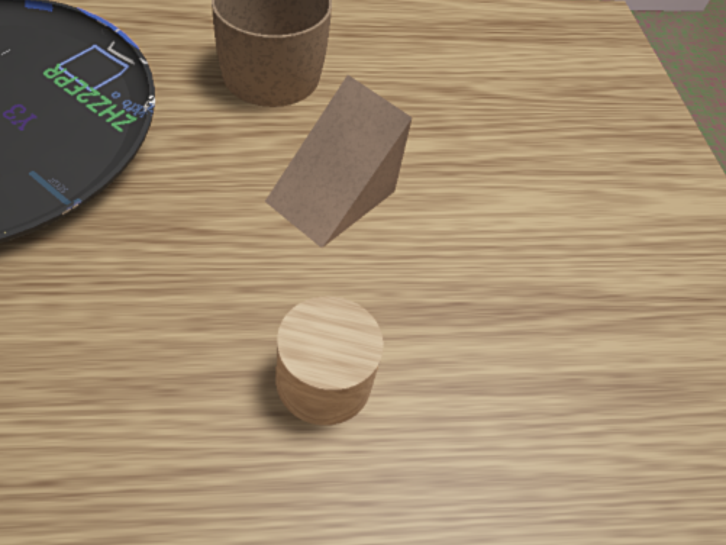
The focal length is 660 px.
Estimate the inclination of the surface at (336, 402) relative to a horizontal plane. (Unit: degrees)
90

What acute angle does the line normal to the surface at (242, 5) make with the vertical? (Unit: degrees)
88

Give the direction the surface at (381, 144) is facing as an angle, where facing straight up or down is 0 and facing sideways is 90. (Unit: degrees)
43

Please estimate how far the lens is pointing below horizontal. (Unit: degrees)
54

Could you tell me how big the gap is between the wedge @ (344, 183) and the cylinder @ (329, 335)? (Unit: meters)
0.053

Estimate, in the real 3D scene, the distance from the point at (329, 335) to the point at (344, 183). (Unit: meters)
0.099

